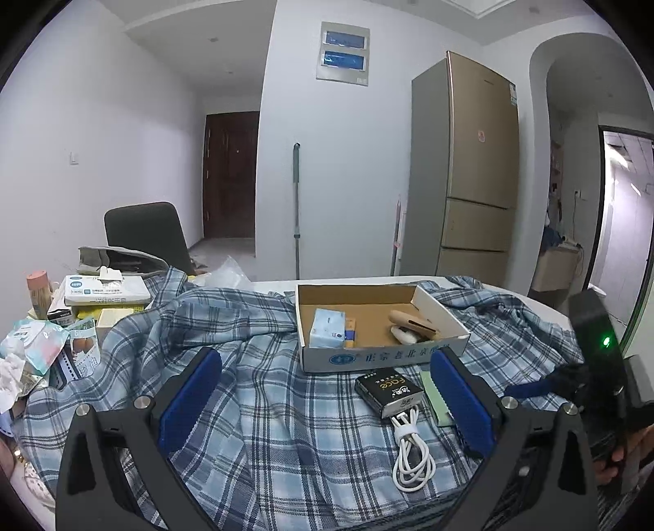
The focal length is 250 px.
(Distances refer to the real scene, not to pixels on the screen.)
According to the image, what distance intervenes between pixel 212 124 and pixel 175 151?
123.4 cm

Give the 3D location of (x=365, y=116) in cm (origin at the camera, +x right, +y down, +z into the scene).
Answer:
(23.8, -98.7, 131.8)

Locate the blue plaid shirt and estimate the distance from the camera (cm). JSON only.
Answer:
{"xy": [266, 416], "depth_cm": 22.4}

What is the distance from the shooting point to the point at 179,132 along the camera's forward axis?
8.030ft

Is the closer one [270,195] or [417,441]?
[417,441]

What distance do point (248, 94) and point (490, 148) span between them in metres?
3.814

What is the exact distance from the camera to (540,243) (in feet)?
4.371

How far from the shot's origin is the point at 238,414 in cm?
21.8

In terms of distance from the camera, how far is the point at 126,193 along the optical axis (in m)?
1.610

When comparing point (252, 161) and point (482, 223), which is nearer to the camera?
point (482, 223)

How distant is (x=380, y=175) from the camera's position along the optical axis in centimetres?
146.3

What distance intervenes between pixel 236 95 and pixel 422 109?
3446 millimetres

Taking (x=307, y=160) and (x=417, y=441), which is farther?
(x=307, y=160)

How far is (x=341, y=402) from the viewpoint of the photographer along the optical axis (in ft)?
0.828

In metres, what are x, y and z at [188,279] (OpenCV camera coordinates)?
(-0.299, 0.007, 0.486)

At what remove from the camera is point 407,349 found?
29.8 centimetres

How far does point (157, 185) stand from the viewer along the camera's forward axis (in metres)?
2.188

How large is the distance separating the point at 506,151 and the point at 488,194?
11.88 inches
